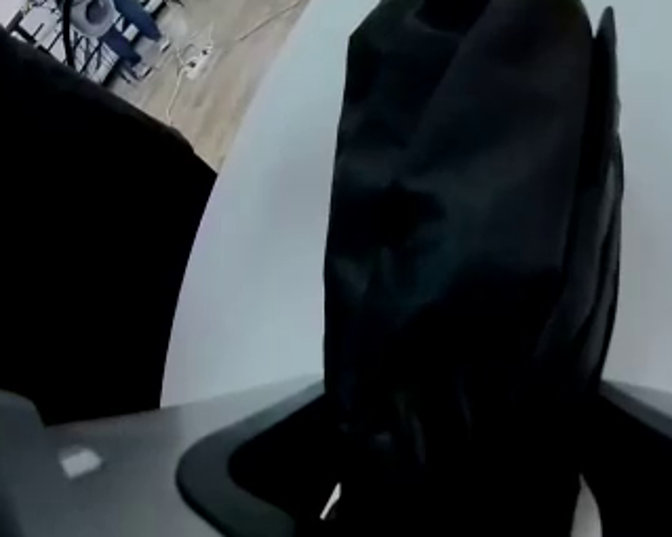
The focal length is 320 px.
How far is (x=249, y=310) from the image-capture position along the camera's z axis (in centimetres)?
16.1

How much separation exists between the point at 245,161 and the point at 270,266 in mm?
77

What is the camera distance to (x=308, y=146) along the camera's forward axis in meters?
0.170

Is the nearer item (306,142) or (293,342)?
(293,342)

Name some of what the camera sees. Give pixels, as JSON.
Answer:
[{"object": "umbrella", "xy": [464, 203]}]

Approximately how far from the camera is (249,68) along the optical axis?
1.898 m

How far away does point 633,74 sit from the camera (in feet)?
0.272

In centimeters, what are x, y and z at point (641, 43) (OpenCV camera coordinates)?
(13.8, -11.2, 8.1)

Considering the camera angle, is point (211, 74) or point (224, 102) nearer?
point (224, 102)

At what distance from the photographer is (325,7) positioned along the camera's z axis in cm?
21.7

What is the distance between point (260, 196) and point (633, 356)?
0.184 m

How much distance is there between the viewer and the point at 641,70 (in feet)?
0.265

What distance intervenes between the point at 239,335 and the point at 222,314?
18mm

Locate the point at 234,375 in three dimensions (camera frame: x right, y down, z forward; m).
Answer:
(-0.049, 0.050, 0.158)

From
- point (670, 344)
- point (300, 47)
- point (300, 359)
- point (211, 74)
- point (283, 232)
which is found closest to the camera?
point (670, 344)

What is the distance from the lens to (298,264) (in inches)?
5.96

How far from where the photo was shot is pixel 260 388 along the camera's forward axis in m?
0.147

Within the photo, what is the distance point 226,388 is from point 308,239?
0.269 ft
